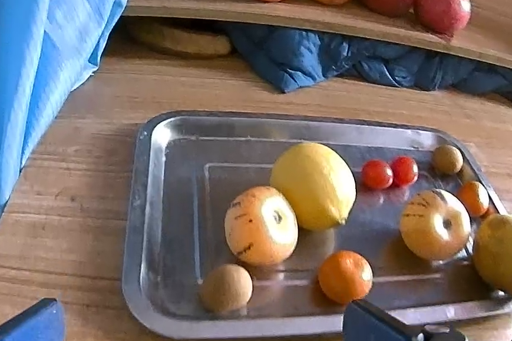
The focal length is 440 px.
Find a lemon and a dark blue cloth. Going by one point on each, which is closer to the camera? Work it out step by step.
Lemon: at (313, 185), depth: about 27.6 cm
Dark blue cloth: at (376, 62), depth: about 45.9 cm
Depths: 27.6 < 45.9
Closer to the camera: lemon
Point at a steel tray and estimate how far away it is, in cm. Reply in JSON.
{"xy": [161, 201], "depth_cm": 31.6}
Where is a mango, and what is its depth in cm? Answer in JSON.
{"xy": [507, 255], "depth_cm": 24.5}
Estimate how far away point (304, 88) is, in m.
0.447
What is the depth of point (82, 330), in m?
0.239
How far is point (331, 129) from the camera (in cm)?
37.6
